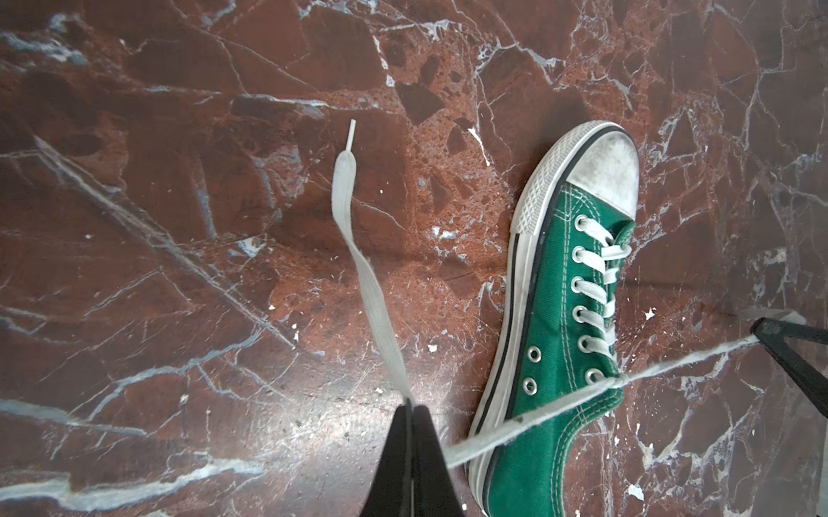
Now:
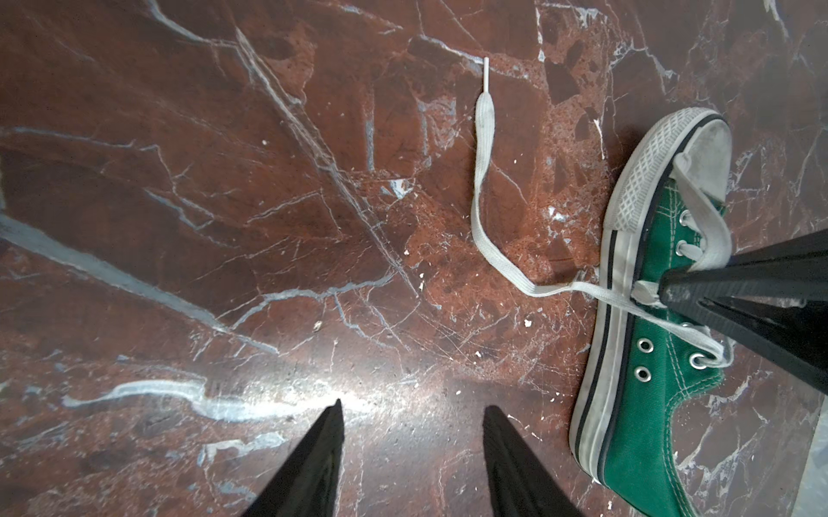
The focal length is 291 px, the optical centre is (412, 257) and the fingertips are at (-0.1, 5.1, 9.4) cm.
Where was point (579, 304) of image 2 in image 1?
[492, 316]
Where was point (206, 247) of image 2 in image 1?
[43, 349]
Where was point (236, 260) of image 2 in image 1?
[79, 354]
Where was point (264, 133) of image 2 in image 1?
[85, 228]
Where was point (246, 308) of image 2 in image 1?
[100, 398]
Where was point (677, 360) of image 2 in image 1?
[574, 377]
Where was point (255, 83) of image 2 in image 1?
[66, 183]
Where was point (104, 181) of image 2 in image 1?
out of view
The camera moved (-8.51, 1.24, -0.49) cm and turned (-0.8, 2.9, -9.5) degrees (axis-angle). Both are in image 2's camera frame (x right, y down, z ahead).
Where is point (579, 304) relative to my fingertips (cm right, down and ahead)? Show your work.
In image 1: (492, 316)
Lens distortion: small
Corrected for the turn = (492, 316) rotated by (0.8, -2.9, 9.5) degrees = (466, 322)
Shift in x = 466 - 579 = -113 px
Pixels from centre = 466 - 412 = 54 px
Depth = (focal length * move right - pixels from centre * move ahead) / shift = (291 * (-8.51) - 54 * (-0.49)) / (-113) = (-2476.41 - (-26.46)) / (-113) = -2449.95 / (-113) = 21.7 cm
Right of the camera ≈ 12.5 cm
Down from the camera ≈ 3.3 cm
Offset = (right, down, depth) - fingertips = (12.5, 3.3, 21.7) - (-0.1, 5.1, 9.4) = (12.6, -1.8, 12.3) cm
Between the fingers? no
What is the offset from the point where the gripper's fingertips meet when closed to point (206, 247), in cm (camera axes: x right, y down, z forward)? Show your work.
In image 1: (43, 349)
Lens distortion: small
Corrected for the turn = (43, 349) rotated by (0.8, -2.9, 9.5) degrees = (-8, 283)
Shift in x = -8 - 206 = -214 px
Pixels from centre = -8 - 412 = -420 px
Depth = (focal length * move right - pixels from centre * move ahead) / shift = (291 * (-8.51) - (-420) * (-0.49)) / (-214) = (-2476.41 - 205.8) / (-214) = -2682.21 / (-214) = 12.5 cm
Right of the camera = (x - centre x) * depth / focal length = (206 - 412) * 12.5 / 291 = -8.8 cm
Down from the camera = (y - centre y) * depth / focal length = (247 - 257) * 12.5 / 291 = -0.4 cm
Offset = (right, down, depth) - fingertips = (-8.8, -0.4, 12.5) - (-0.1, 5.1, 9.4) = (-8.7, -5.5, 3.1) cm
Between the fingers? no
